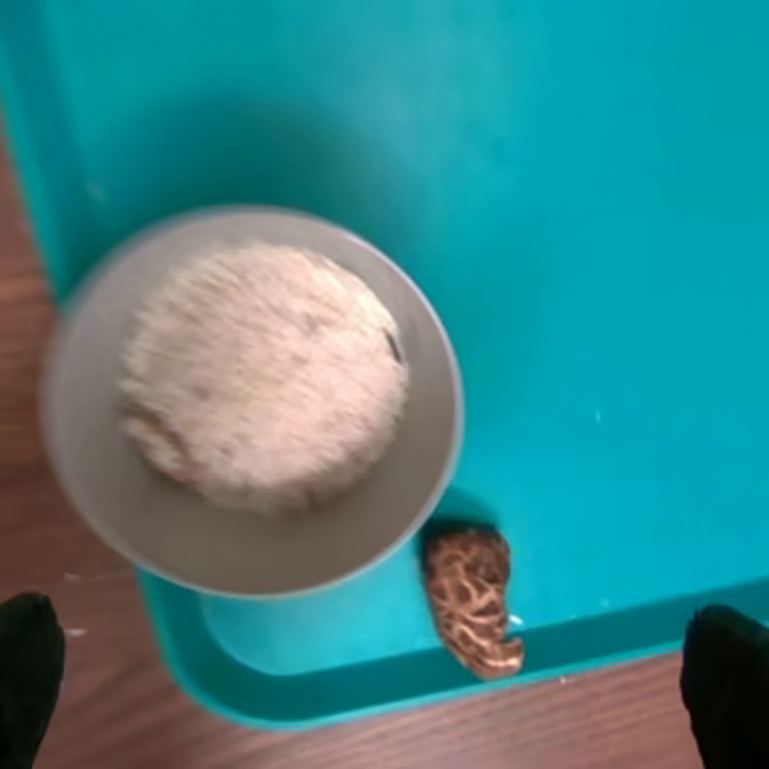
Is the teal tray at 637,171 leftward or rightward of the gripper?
Right.
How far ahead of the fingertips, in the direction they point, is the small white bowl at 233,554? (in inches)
4.5 in.
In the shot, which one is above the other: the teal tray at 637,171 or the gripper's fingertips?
The teal tray at 637,171.
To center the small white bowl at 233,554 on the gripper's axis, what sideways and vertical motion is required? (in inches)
1.9 in left; 3.2 in down.
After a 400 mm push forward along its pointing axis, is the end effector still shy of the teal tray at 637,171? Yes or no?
No.
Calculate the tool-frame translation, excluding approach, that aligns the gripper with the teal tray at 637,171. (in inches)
3.6 in right; 1.3 in up.
